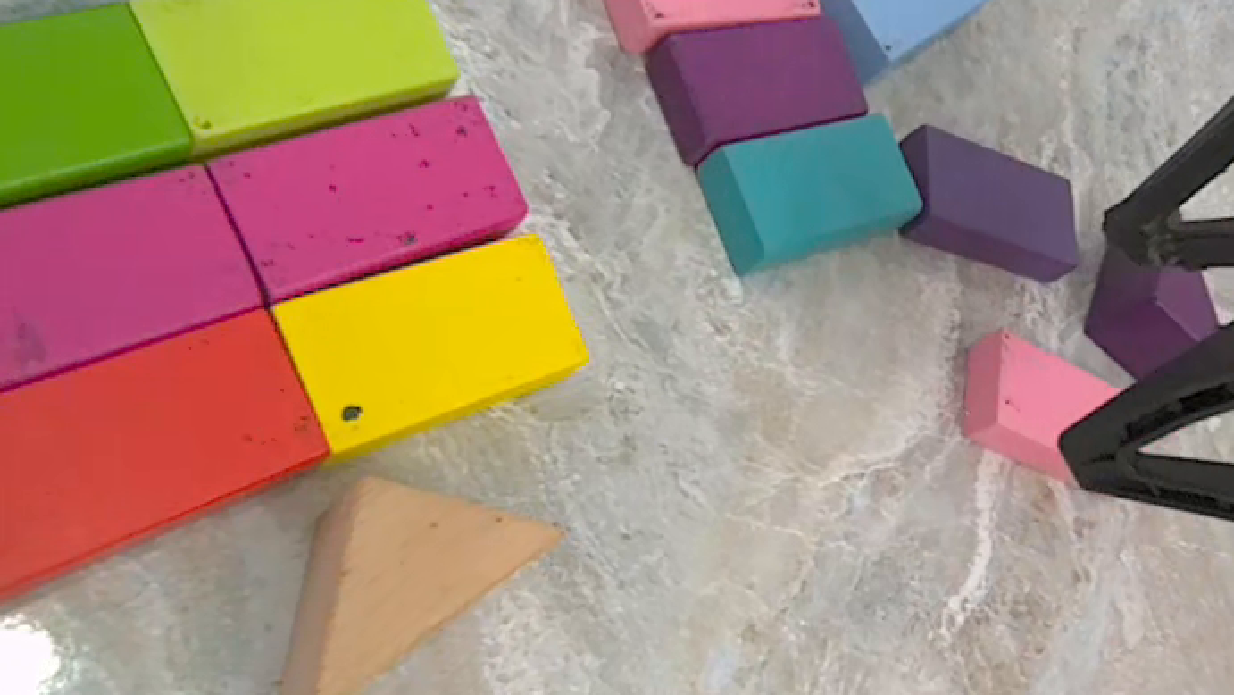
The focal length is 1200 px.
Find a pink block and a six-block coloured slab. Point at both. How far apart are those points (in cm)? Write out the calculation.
Pink block: at (6, 295), depth ≈ 20.5 cm
Six-block coloured slab: at (65, 467), depth ≈ 20.4 cm
Gap across the image ≈ 3.0 cm
Depth gap = 20.5 − 20.4 = 0.1 cm
Straight-line distance = √(gap across the image² + depth gap²) = √(3.0² + 0.1²) = 3.0 cm
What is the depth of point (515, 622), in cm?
25.5
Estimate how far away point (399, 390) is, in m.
0.240
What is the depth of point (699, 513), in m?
0.288
